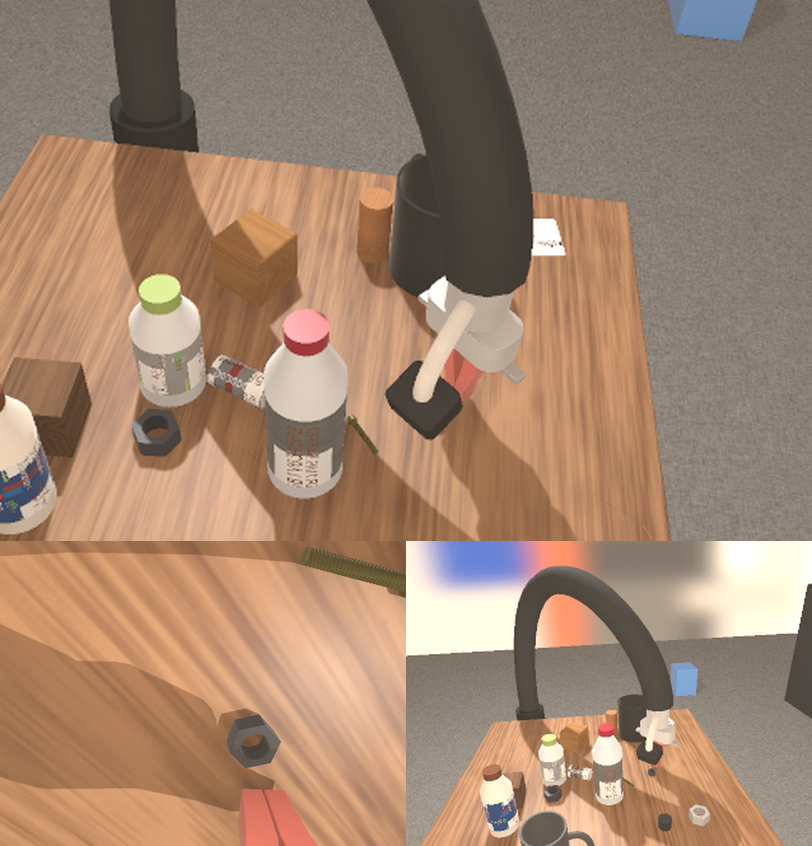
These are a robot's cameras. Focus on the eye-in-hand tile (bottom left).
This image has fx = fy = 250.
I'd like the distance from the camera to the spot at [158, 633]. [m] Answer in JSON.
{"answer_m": 0.083}
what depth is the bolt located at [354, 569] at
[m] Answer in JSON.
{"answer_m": 0.073}
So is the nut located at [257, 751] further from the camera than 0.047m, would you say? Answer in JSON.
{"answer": true}
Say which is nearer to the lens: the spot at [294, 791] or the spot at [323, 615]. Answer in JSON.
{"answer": "spot at [323, 615]"}
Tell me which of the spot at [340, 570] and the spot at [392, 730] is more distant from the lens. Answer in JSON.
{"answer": "spot at [392, 730]"}
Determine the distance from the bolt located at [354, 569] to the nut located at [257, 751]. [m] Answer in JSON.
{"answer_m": 0.066}
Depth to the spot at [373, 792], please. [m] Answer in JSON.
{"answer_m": 0.111}
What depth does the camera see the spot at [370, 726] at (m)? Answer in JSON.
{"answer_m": 0.099}
